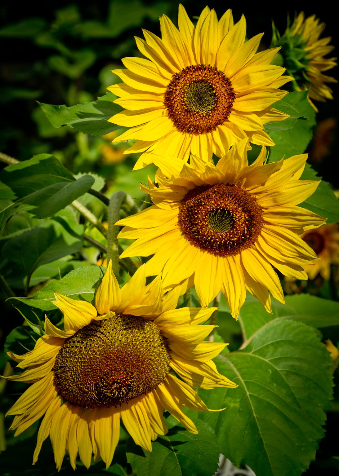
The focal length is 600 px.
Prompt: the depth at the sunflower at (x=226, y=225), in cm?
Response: 54.2 cm

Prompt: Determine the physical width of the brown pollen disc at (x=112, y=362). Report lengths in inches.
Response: 3.8 in

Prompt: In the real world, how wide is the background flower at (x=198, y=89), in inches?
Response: 6.2 in

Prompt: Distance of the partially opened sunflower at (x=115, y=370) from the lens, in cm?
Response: 48.6 cm

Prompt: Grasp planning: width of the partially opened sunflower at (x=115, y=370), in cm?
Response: 19.0 cm

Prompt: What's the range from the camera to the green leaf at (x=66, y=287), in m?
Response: 0.477 m

